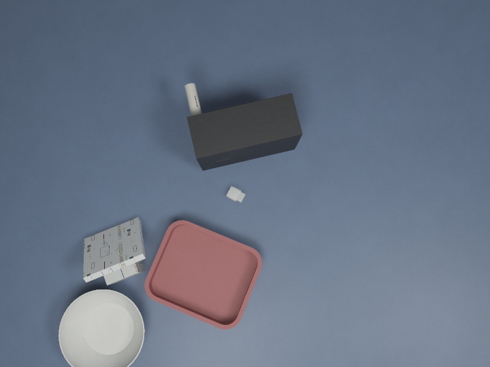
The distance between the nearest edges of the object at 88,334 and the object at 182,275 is 0.027 metres.
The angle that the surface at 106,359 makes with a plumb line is 41°.
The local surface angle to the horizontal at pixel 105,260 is 47°.
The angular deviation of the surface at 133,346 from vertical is 37°.
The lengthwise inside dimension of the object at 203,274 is 0.171 metres.
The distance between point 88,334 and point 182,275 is 0.203 metres.
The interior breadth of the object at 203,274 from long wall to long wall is 0.139 metres.
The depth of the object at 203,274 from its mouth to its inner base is 0.027 metres.
